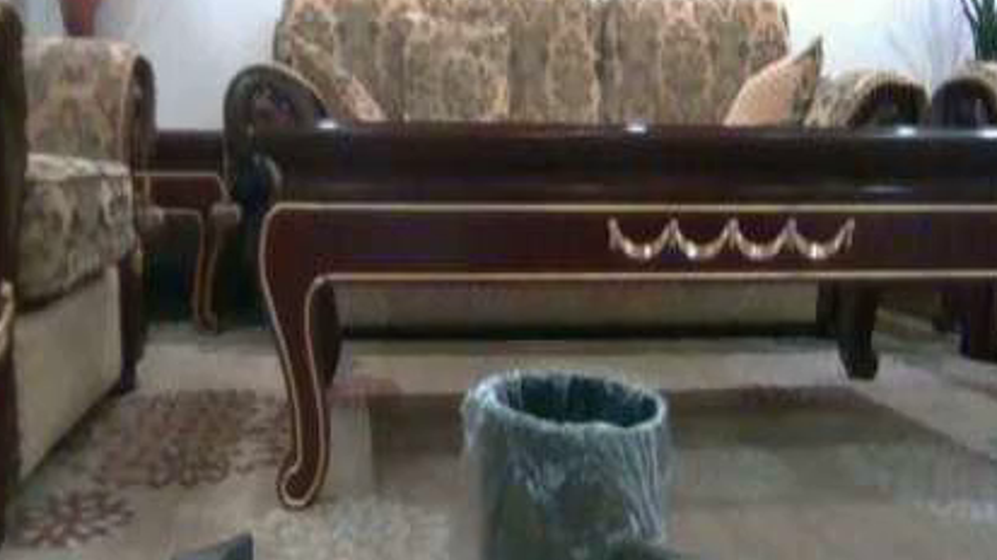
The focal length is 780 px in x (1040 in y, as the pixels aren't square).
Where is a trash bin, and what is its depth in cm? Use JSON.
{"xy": [566, 447], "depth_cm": 83.2}
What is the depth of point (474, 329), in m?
2.50
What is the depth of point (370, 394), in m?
1.97
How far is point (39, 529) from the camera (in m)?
1.28
